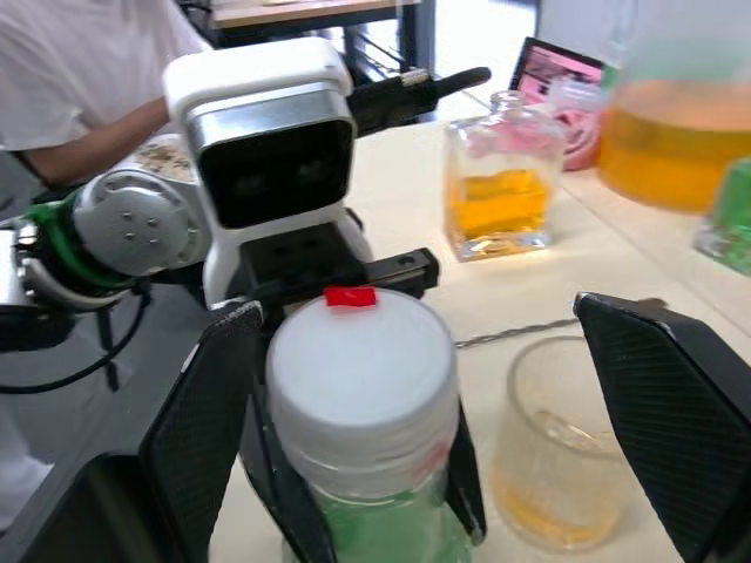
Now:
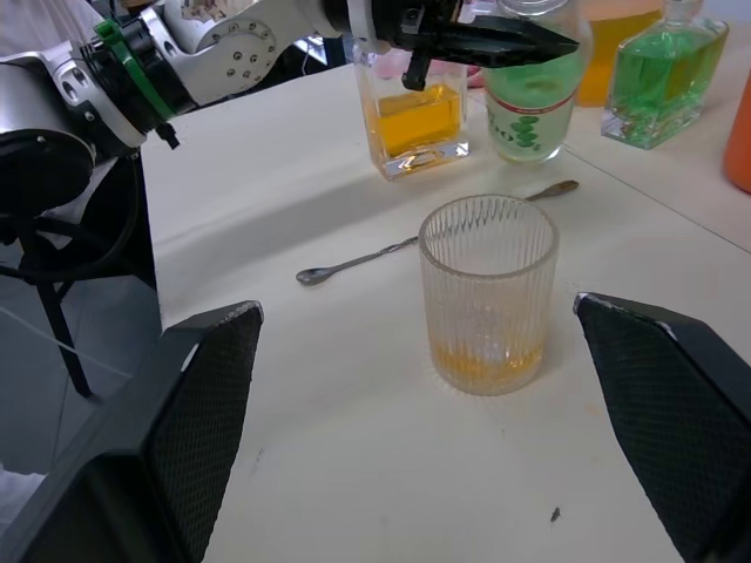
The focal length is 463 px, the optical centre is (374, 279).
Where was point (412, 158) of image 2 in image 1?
[488, 243]
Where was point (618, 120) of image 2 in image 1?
[713, 236]
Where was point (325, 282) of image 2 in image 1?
hidden
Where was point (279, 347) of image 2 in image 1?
hidden
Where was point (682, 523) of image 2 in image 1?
on the gripper
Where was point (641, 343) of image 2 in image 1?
on the gripper
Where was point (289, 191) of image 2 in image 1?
hidden
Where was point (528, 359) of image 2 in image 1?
[605, 525]
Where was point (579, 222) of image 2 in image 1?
hidden
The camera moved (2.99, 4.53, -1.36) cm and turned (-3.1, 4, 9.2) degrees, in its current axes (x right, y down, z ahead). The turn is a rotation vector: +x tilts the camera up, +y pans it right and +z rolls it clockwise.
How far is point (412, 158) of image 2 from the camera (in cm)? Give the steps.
Match in image 1: (488, 243)
Lens distortion: small
With the camera's turn undone = (488, 243) rotated by (3.1, -4, -9.2) degrees = (446, 203)
Disparity in y = 203 - 158 = 45 px
Pixels from centre = 203 - 279 = -76 px
Depth = (focal length * move down - pixels from centre * move ahead) / disparity = (463 * 4.53 - (-76) * (-1.36)) / 45 = (2097.39 - 103.36) / 45 = 1994.03 / 45 = 44.3 cm
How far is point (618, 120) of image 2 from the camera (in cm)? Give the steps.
Match in image 1: (713, 236)
Lens distortion: small
With the camera's turn undone = (713, 236) rotated by (3.1, -4, -9.2) degrees = (656, 164)
Disparity in y = 164 - 120 = 44 px
Pixels from centre = 164 - 279 = -115 px
Depth = (focal length * move down - pixels from centre * move ahead) / disparity = (463 * 4.53 - (-115) * (-1.36)) / 44 = (2097.39 - 156.4) / 44 = 1940.99 / 44 = 44.1 cm
